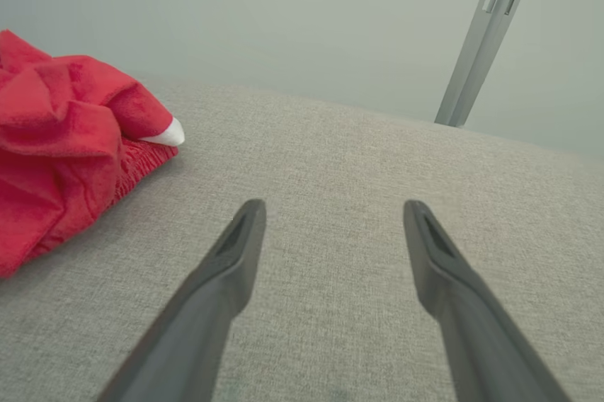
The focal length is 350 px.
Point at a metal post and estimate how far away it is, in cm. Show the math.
Pixel: (479, 40)
Edge pixels: (469, 27), (502, 41)
Size in the image = sqrt((502 - 469)**2 + (41 - 27)**2) = 36 px
Actual size ~ 6.9 cm
Depth = focal length * actual size / size in the image = 350 * 6.9 / 36 = 67.1 cm
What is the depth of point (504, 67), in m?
0.673
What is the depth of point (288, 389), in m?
0.156
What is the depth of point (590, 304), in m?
0.215
